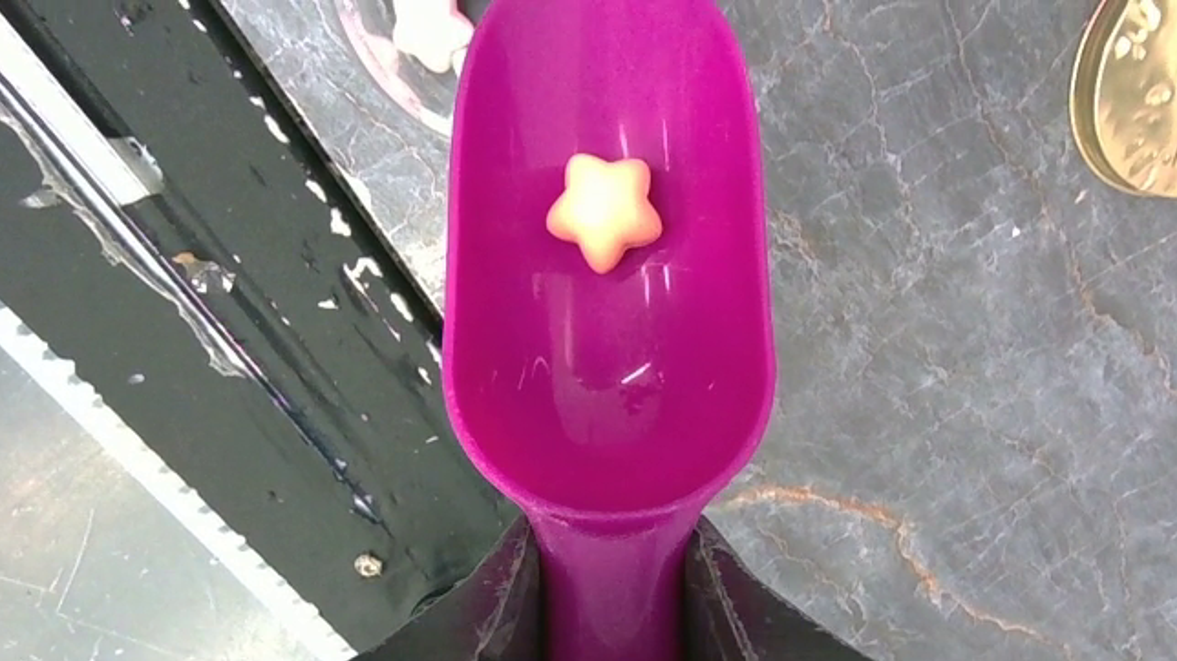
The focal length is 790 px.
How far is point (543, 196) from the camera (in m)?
0.156
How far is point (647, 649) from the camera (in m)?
0.121
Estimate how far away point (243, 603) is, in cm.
33.2
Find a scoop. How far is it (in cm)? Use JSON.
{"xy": [609, 366], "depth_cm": 15.4}
